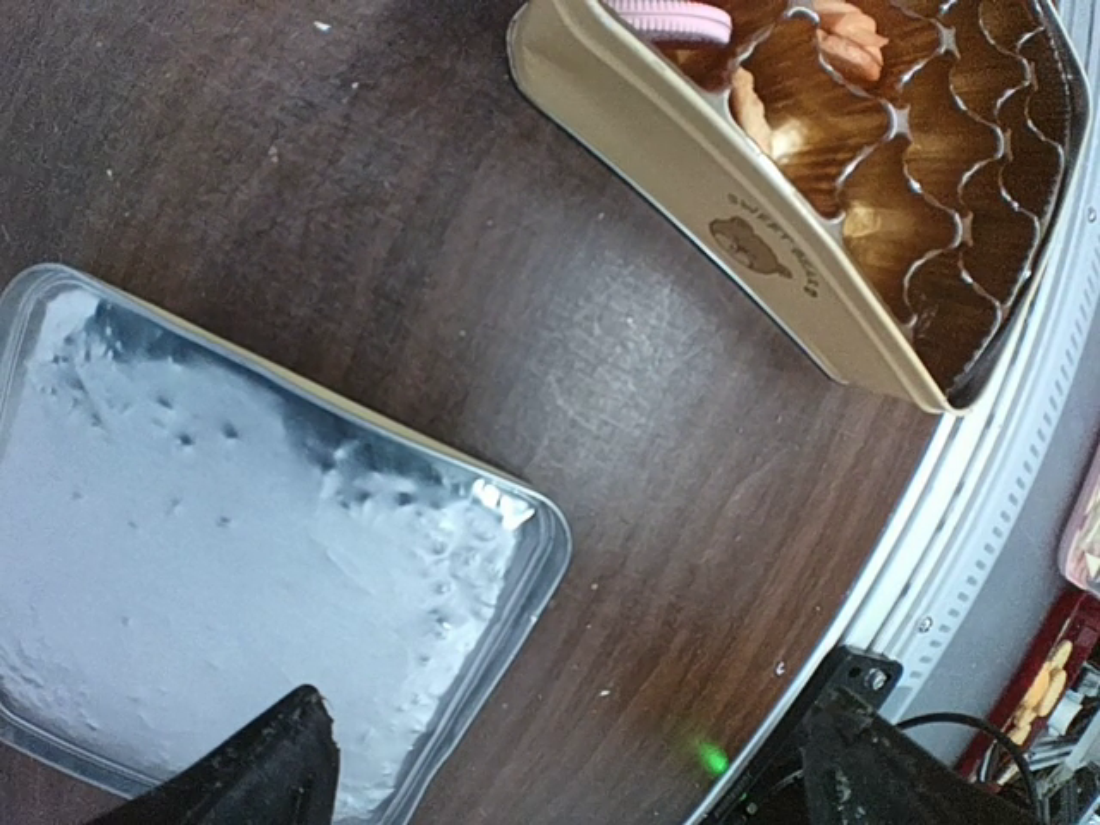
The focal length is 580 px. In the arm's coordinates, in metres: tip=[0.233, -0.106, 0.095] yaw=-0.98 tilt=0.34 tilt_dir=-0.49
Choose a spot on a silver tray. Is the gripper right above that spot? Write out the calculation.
Silver tray: at (227, 537)
Where the gripper would land: (485, 532)
Offset right in the image ≈ -0.080 m
Offset up in the image ≈ 0.005 m
Image right, in the arm's axes = (cos(yaw), sin(yaw)) = (cos(-0.98), sin(-0.98)) = (0.557, -0.830)
Image up, in the arm's axes = (-sin(yaw), cos(yaw)) = (0.830, 0.557)
Move = offset right · image right + offset up · image up = -0.080 · (0.557, -0.830) + 0.005 · (0.830, 0.557) = (-0.040, 0.069) m
Target = tip + move = (0.233, -0.106) + (-0.040, 0.069) = (0.193, -0.037) m
Length of the move = √((-0.040)² + 0.069²) = 0.080 m
Lined up (within 0.02 m)? 0.080 ≥ 0.02, so no
